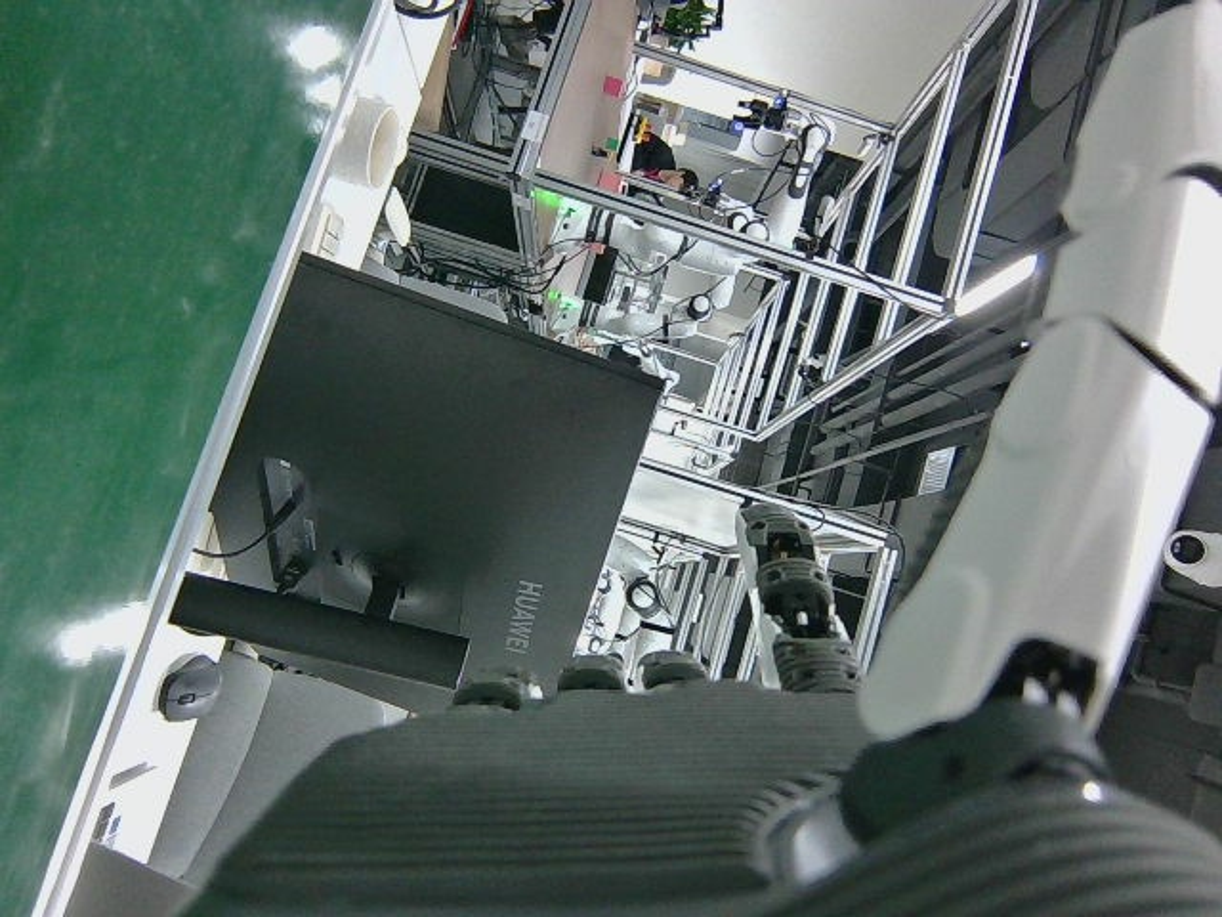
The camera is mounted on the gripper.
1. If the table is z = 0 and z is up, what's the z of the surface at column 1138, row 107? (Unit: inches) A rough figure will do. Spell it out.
Six inches.
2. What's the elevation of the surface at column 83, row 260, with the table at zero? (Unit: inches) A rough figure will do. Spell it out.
Zero inches.
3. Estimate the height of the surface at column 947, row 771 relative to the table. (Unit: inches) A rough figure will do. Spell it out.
Five inches.
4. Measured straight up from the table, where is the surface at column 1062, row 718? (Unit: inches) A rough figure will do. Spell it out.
Six inches.
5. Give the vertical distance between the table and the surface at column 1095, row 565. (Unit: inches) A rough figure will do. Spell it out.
Six inches.
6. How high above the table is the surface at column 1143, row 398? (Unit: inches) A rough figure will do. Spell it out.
Six inches.
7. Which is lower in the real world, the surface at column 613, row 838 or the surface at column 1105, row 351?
The surface at column 613, row 838.
